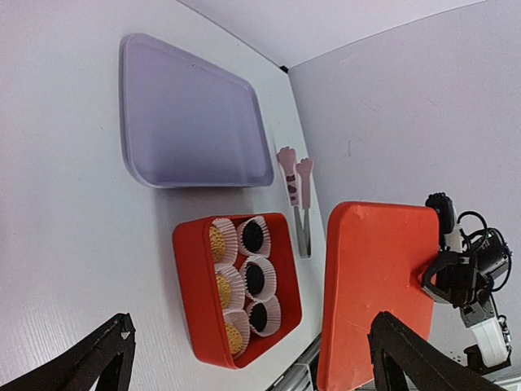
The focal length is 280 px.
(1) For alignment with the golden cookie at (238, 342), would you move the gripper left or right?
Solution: I'd say left.
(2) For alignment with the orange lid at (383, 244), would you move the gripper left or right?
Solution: I'd say right.
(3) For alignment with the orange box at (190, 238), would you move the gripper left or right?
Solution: I'd say left.
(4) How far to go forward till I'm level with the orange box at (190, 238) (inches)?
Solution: I'd say 7.3in.
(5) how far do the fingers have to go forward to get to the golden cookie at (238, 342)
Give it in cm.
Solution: Something like 14.8cm.
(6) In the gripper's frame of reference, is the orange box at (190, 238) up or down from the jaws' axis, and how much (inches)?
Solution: The TCP, moving up or down in the gripper frame to center on the orange box at (190, 238), needs to go 3.4in down.
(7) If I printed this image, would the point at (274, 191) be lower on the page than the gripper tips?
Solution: No.
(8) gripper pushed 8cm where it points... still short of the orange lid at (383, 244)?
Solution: yes
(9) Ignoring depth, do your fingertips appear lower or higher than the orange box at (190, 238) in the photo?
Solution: The fingertips are lower in the photo.
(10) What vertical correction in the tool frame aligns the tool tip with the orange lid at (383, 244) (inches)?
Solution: For the arm to point straight at the orange lid at (383, 244), its up/down shift in the end effector's frame is 2.3in down.
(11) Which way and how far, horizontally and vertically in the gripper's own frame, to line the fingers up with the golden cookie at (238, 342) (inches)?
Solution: The gripper should go 0.8in to the left and 9.0in down.
